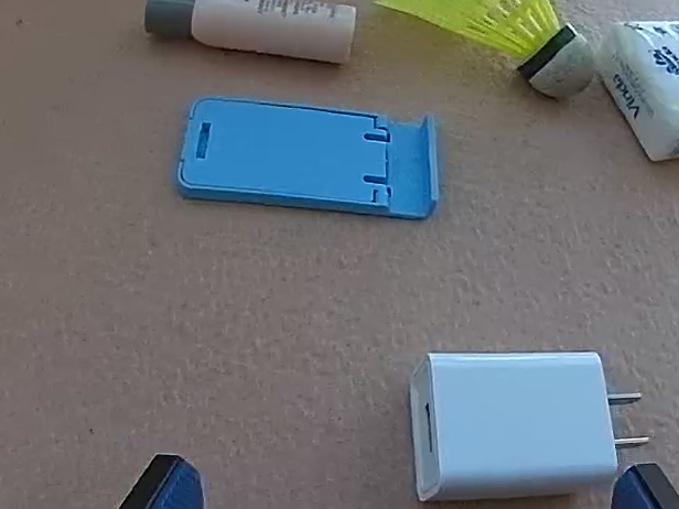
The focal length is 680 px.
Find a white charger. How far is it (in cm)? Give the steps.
Pixel: (508, 424)
Opposite edges: (525, 354), (532, 494)
Span in pixels = √((532 - 525)² + (494 - 354)²) = 140 px
Real span ≈ 3.5 cm
Distance = focal length × real span / span in pixels = 680 × 3.5 / 140 = 17.0 cm
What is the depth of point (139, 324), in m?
0.171
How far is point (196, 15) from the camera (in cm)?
20.5
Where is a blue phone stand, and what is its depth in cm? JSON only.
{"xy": [306, 159], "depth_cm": 20.0}
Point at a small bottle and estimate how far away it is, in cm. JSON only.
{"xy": [259, 26], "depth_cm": 20.8}
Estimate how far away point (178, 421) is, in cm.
16.2
